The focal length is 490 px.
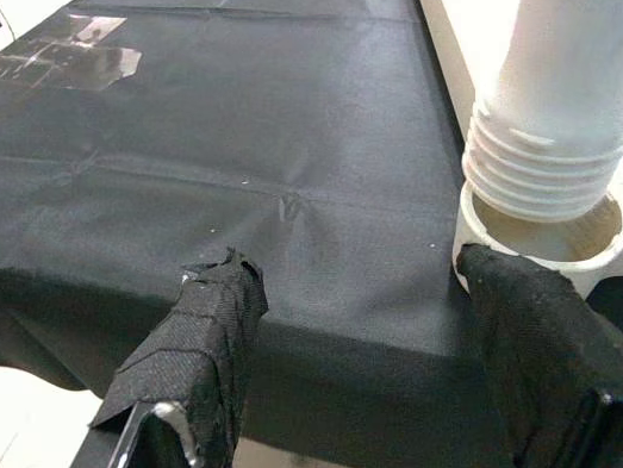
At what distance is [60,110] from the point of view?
320mm

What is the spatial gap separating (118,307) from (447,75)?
226 millimetres

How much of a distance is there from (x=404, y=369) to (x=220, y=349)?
0.393ft

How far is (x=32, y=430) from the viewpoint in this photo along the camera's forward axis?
0.847 metres

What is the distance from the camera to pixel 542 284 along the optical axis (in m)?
0.080

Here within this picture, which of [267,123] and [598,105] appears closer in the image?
[598,105]

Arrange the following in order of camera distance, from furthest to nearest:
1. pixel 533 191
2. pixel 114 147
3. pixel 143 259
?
1. pixel 114 147
2. pixel 143 259
3. pixel 533 191

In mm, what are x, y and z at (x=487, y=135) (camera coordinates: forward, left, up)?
(122, -46, 26)

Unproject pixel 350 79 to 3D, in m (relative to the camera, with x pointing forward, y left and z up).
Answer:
(0.319, -0.026, 0.103)

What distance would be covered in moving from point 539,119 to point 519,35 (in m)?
0.020

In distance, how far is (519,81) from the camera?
110mm

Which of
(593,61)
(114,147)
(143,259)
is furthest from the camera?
(114,147)

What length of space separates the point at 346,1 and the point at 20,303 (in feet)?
1.092

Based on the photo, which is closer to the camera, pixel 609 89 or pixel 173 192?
pixel 609 89

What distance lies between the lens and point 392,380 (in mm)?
179

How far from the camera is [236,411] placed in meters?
0.080

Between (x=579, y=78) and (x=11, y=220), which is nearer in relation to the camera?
(x=579, y=78)

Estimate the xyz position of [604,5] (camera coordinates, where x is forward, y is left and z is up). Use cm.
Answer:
(8.7, -5.5, 4.3)

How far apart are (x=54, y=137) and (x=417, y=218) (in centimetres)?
22.5

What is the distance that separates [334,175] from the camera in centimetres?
25.1

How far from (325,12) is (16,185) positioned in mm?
264

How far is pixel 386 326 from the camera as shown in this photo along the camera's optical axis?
7.36 inches

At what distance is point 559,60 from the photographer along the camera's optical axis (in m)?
0.100
